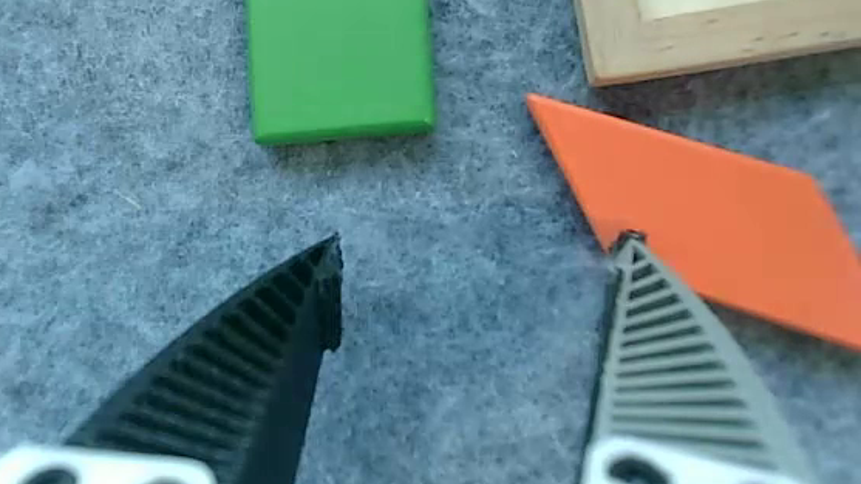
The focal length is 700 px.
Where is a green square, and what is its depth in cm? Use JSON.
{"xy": [339, 45], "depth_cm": 12.9}
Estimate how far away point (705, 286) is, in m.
0.12
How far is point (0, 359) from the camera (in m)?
0.14
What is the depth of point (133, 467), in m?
0.07
